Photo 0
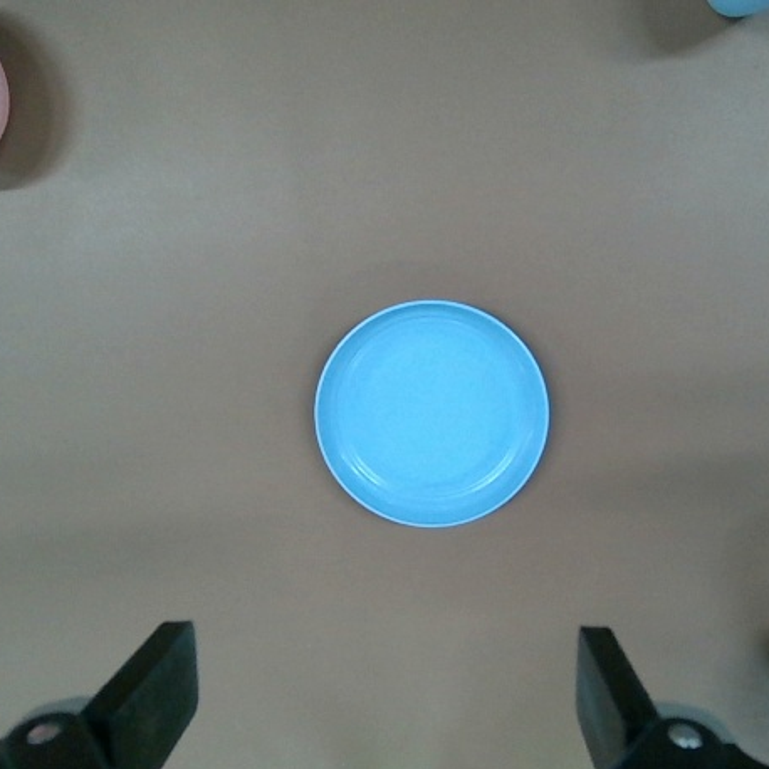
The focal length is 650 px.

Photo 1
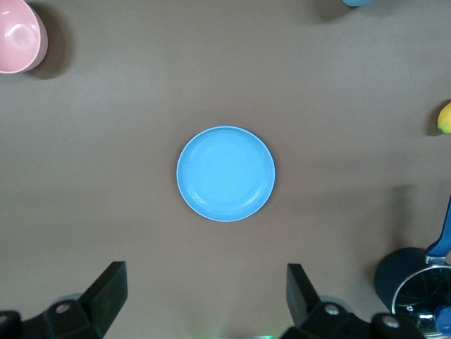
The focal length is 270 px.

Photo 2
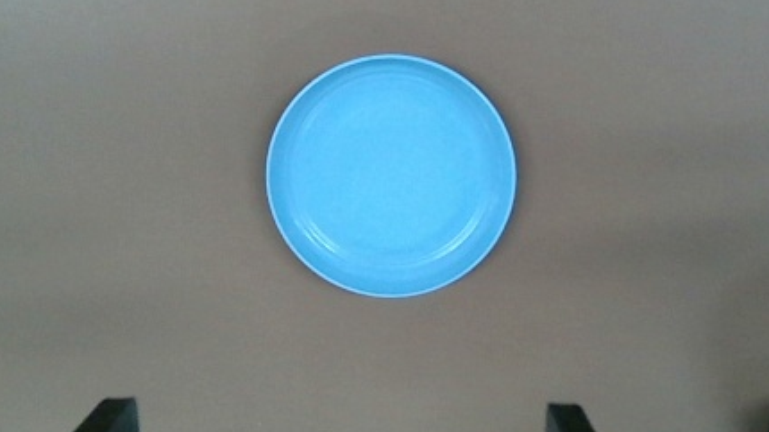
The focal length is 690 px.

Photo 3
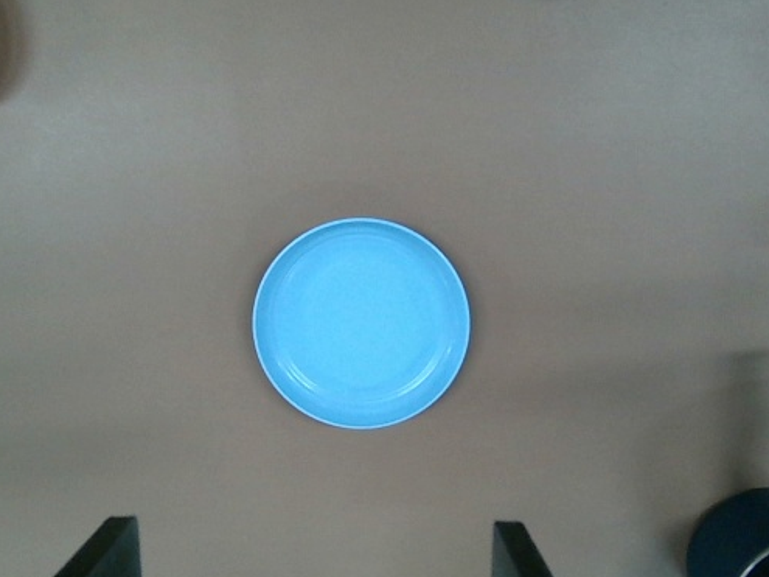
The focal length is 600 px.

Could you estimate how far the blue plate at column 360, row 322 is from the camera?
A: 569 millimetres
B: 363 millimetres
A
